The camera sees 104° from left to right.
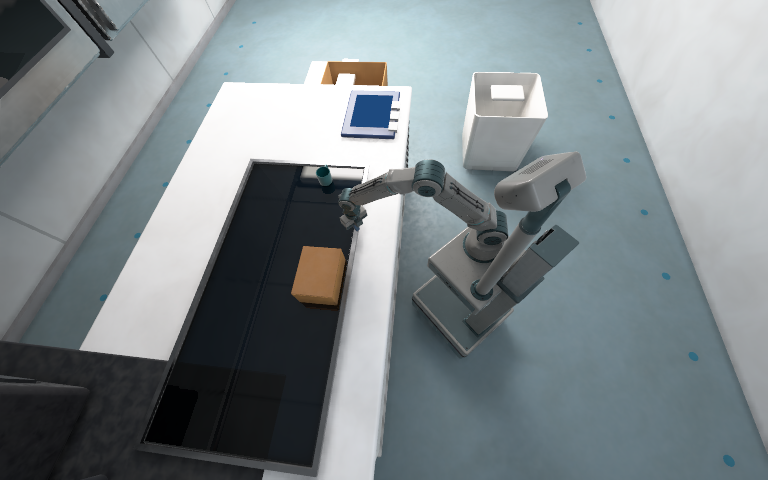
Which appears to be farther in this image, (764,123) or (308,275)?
(764,123)

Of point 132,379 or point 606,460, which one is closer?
point 132,379

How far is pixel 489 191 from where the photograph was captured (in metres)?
2.604

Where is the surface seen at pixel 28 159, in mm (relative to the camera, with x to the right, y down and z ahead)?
(-2630, -595, 2218)

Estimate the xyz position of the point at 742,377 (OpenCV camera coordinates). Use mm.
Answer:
(2196, 842, 1837)

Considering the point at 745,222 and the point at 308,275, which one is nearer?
the point at 308,275

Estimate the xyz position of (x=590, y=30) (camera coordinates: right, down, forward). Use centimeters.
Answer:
(248.2, -251.8, 360.4)

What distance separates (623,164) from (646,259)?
93.0cm

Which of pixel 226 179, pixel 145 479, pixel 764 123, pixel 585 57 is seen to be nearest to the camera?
pixel 145 479

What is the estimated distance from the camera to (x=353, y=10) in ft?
13.440

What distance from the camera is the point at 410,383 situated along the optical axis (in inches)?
76.55

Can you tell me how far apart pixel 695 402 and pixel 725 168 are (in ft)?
5.059

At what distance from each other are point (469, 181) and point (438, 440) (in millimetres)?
1976

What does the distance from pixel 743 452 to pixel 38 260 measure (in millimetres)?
4859

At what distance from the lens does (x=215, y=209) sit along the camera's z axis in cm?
157.6

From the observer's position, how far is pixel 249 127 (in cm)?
185.0

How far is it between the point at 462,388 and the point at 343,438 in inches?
42.71

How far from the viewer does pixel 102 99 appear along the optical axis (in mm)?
2700

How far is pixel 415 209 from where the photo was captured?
255.9 centimetres

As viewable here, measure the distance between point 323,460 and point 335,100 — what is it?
1.885m

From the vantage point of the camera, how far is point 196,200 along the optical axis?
1610mm

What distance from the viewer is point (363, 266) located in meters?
1.382

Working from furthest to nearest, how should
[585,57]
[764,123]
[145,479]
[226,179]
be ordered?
[585,57] → [764,123] → [226,179] → [145,479]
